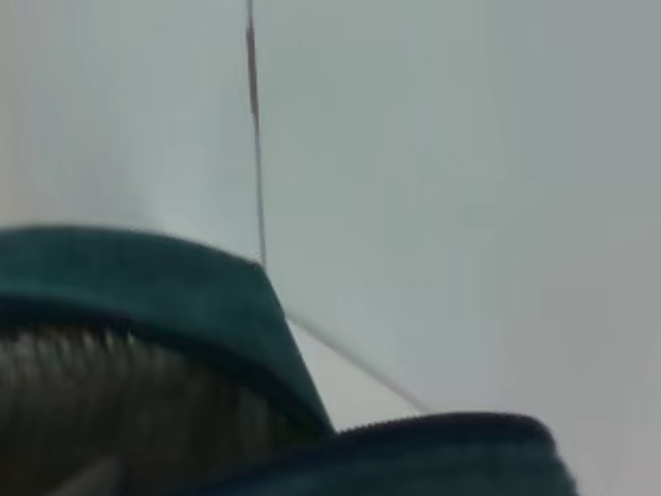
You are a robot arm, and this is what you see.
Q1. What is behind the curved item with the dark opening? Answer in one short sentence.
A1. A pale wall with thin seams is behind it.

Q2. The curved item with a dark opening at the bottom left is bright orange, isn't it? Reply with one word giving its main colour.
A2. Green

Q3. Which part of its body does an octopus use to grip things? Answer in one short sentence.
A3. An octopus grips things with the suckers on its arms.

Q4. What's farther from the viewpoint: the surface at column 443, row 319 or the white panelled wall seen at column 546, row 20?
A4. the surface at column 443, row 319

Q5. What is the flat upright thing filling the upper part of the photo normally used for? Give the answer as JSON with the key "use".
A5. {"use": "enclosing or dividing a space"}

